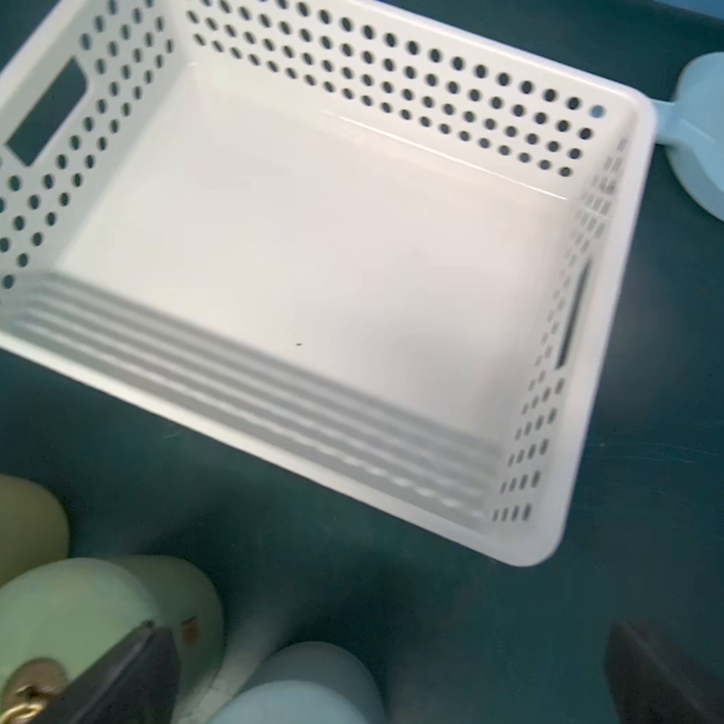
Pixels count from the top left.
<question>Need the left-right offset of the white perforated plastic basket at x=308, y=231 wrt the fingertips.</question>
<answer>0.056 metres to the left</answer>
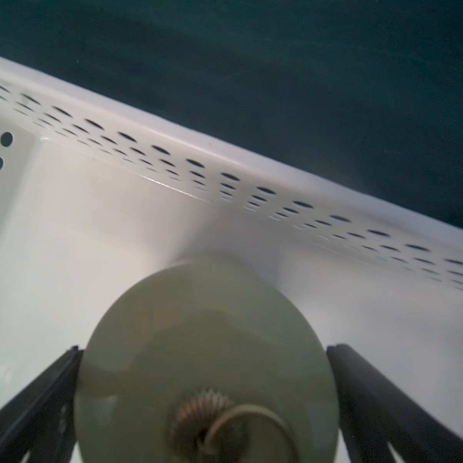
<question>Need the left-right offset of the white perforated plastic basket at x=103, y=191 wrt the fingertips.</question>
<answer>0.066 metres to the left</answer>
